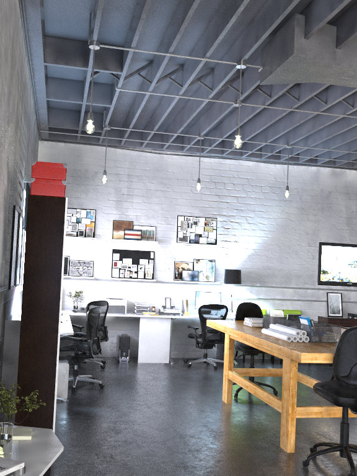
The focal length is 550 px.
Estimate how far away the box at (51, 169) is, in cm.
426.7
